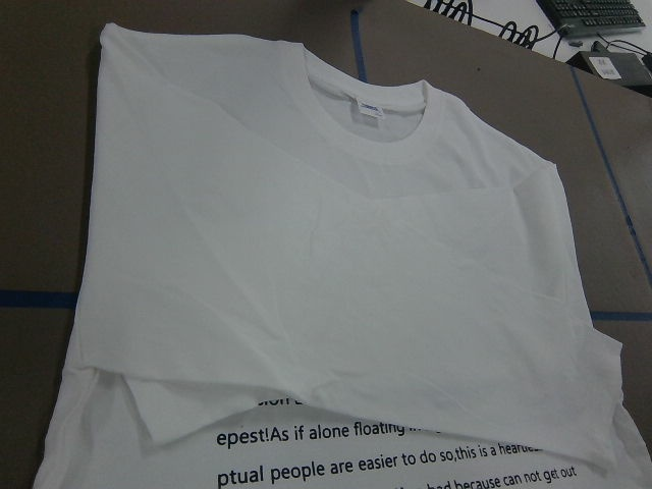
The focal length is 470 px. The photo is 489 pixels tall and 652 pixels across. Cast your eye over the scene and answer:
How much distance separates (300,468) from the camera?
1.010 feet

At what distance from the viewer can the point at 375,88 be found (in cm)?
49.5

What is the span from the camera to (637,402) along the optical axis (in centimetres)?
49.3

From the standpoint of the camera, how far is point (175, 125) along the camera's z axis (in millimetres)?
367

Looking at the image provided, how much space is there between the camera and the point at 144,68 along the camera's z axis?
0.374m

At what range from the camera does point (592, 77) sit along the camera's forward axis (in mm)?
754

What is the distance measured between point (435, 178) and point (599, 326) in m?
0.244

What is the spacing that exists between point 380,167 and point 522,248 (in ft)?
0.588

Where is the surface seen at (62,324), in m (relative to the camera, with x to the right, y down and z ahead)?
(-0.156, 0.046, 0.279)

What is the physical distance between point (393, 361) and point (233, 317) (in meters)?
0.131

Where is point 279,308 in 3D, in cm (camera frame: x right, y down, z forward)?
(-3.4, 4.4, 34.4)

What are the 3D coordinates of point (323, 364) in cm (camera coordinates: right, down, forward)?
(-0.2, 8.4, 34.2)

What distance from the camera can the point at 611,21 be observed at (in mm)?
1126

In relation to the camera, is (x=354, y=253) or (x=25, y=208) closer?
(x=25, y=208)

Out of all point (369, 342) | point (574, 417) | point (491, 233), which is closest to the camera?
point (369, 342)

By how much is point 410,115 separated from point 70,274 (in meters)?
0.361

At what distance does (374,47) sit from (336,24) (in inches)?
1.89

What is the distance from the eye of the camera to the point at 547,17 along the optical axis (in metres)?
1.018

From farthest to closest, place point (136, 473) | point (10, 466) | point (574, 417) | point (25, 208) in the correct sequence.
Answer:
point (574, 417) > point (25, 208) > point (136, 473) > point (10, 466)

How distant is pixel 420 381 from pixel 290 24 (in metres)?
0.361

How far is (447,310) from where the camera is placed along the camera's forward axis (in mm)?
418

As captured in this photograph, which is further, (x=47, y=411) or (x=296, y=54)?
(x=296, y=54)

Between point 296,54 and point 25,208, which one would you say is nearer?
point 25,208
